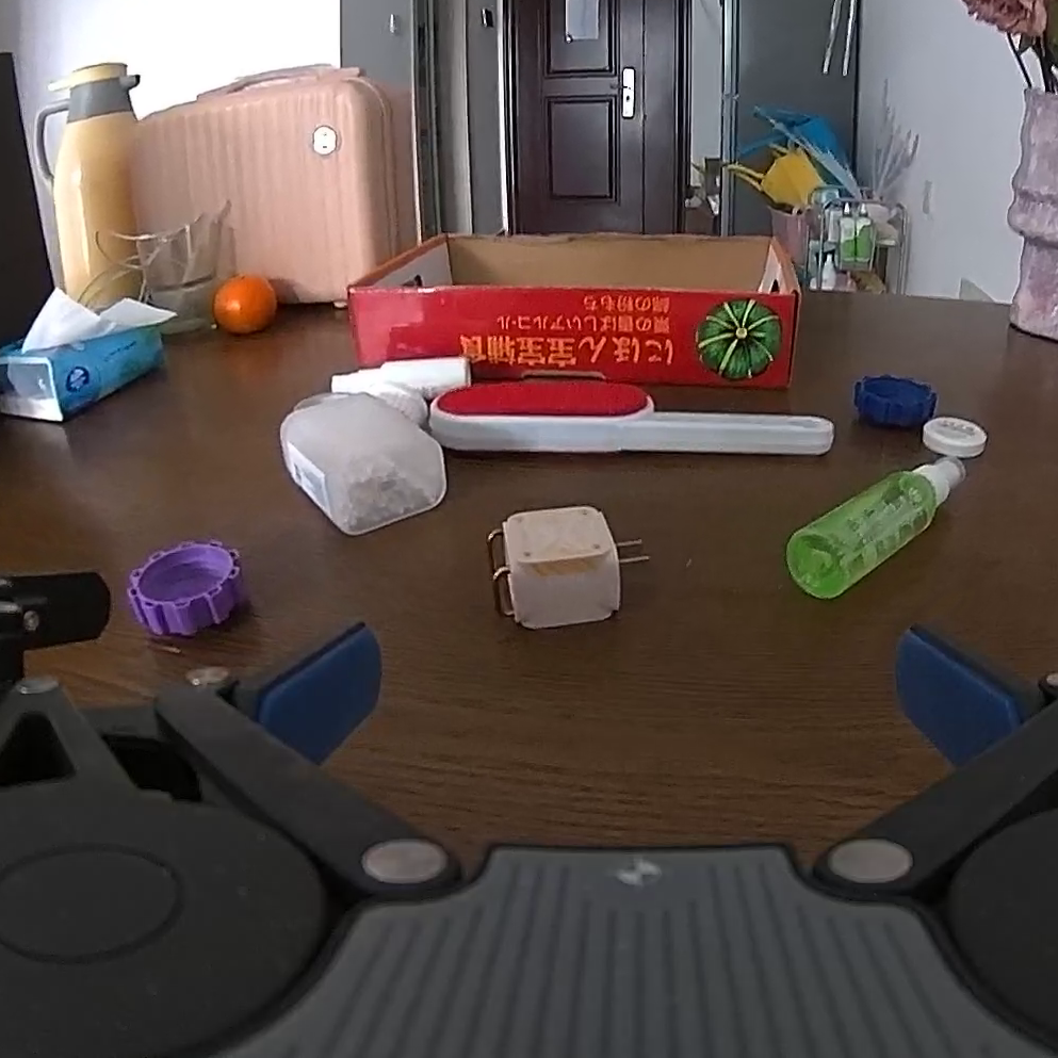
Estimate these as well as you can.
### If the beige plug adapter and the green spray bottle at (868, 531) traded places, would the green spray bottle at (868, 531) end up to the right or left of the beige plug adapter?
Left.

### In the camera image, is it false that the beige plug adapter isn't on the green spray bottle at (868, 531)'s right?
No.

